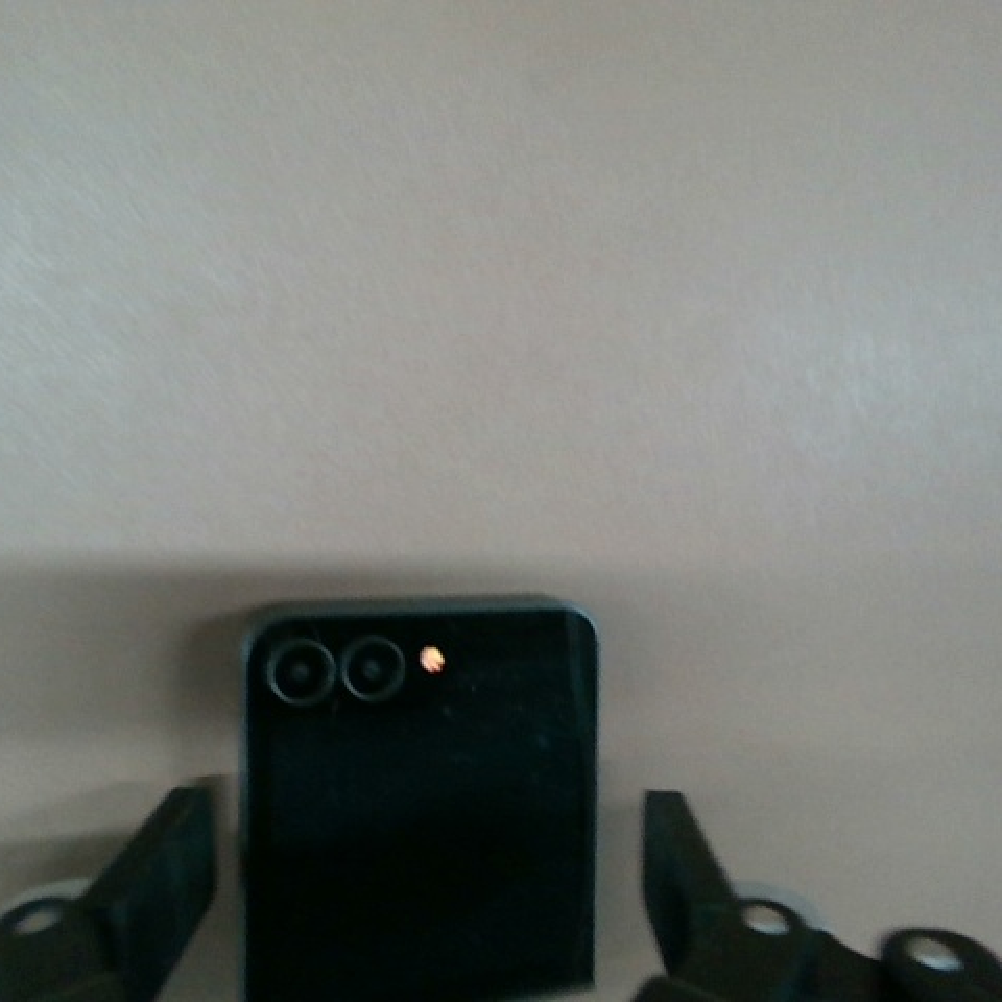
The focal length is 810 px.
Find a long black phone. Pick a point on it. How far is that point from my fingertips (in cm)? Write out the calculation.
Where the fingertips would meet: at (427, 815), depth ≈ 16.4 cm
Long black phone: at (418, 798), depth ≈ 14.0 cm
Ahead = object depth - fingertip depth = 14.0 - 16.4 = -2.4 cm
Right of the fingertips ≈ 0.0 cm
Down from the fingertips ≈ -1.2 cm
Distance = √(ahead² + right² + down²) = √((-2.4)² + 0.0² + (-1.2)²) = 2.7 cm
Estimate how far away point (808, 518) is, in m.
0.204
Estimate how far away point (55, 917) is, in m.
0.107
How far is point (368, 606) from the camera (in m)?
0.140
